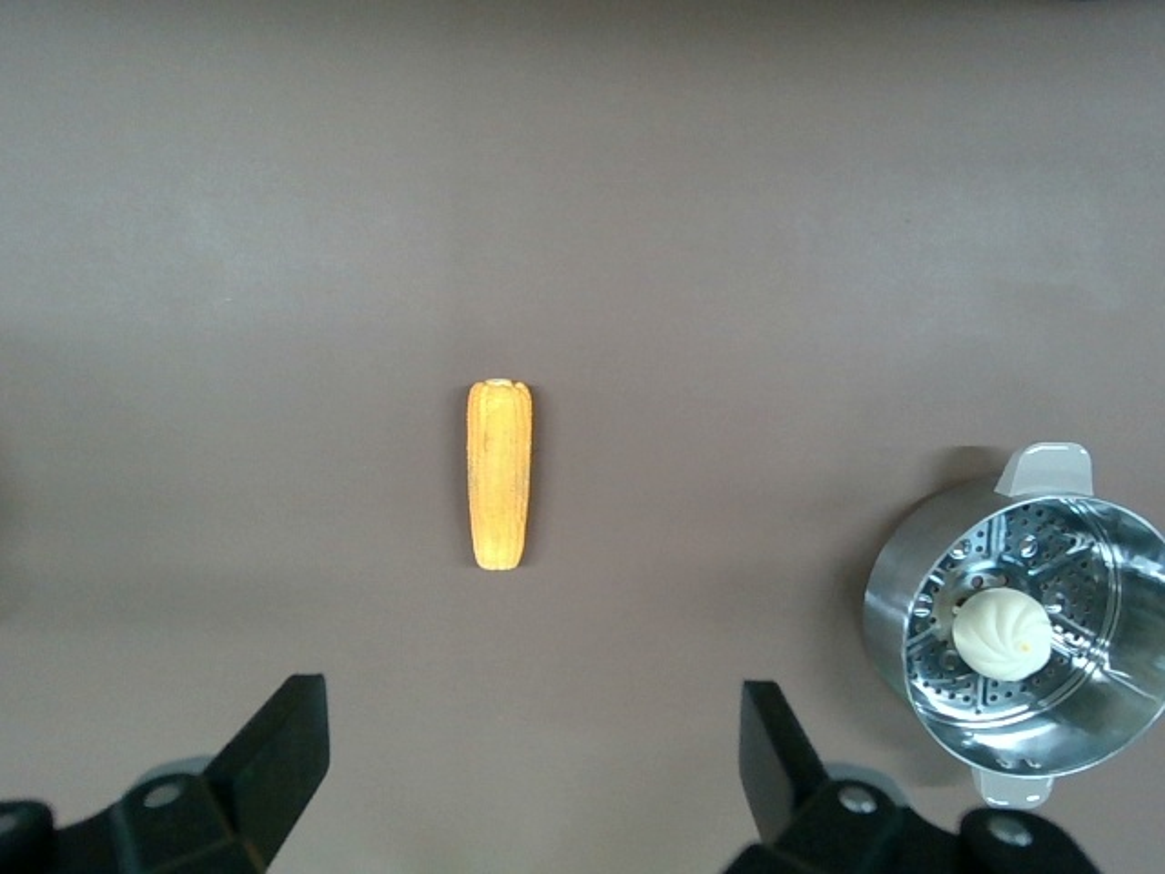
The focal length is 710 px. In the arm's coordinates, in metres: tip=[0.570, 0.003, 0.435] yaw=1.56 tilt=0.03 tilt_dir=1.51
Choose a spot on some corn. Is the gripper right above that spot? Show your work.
Corn: pixel (501, 474)
Where the gripper would land: (556, 450)
Gap right in the picture ≈ -0.043 m
Gap up in the picture ≈ -0.012 m
Picture right, in the arm's axes = (cos(yaw), sin(yaw)) = (cos(1.56), sin(1.56)) = (0.011, 1.000)
Picture up, in the arm's axes = (-sin(yaw), cos(yaw)) = (-1.000, 0.011)
Move = gap right · picture right + gap up · picture up = -0.043 · (0.011, 1.000) + (-0.012) · (-1.000, 0.011) = (0.012, -0.043) m
New position = tip + move = (0.570, 0.003) + (0.012, -0.043) = (0.582, -0.040) m
Length of the move = √(0.012² + (-0.043)²) = 0.045 m
Lined up (within 0.02 m)? 0.045 ≥ 0.02, so no
